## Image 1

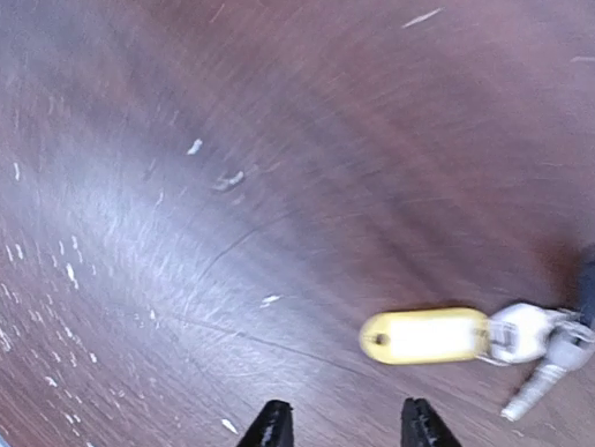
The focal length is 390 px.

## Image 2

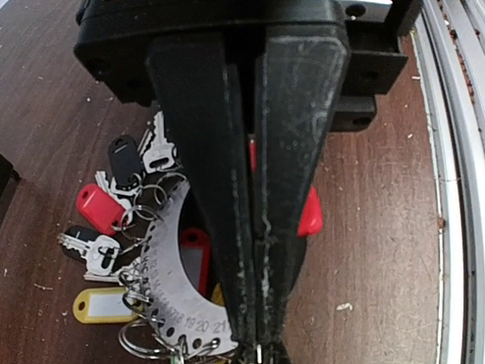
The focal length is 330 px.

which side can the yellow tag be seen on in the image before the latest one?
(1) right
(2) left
1
